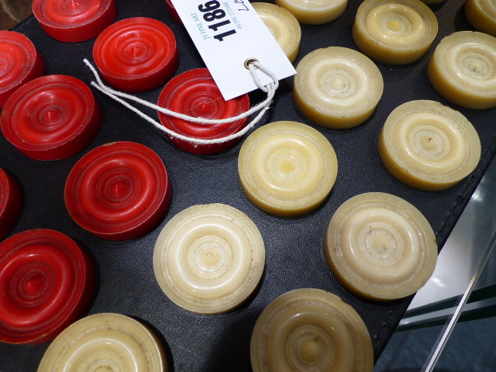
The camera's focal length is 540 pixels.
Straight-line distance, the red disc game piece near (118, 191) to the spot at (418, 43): 0.135 metres.
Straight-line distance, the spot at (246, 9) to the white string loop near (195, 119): 0.053 metres.
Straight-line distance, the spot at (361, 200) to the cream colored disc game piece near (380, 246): 0.018 metres.
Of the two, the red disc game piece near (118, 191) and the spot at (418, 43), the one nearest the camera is the red disc game piece near (118, 191).
